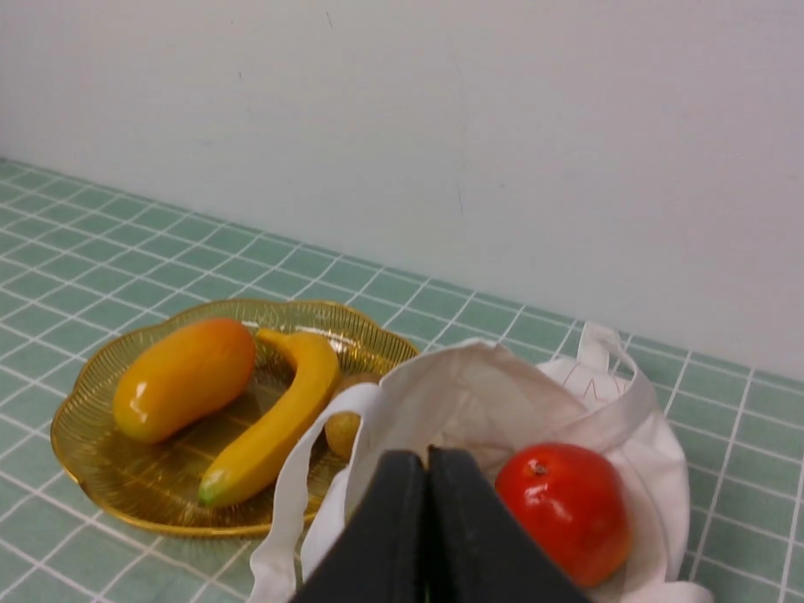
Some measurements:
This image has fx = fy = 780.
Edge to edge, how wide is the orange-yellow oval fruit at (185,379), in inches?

About 2.4 in.

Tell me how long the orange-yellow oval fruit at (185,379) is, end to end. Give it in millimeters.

About 108 mm.

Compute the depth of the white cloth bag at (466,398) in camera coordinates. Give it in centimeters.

About 49.2 cm.

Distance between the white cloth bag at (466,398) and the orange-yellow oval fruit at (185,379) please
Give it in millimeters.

About 193 mm.

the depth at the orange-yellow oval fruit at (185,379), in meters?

About 0.536 m.

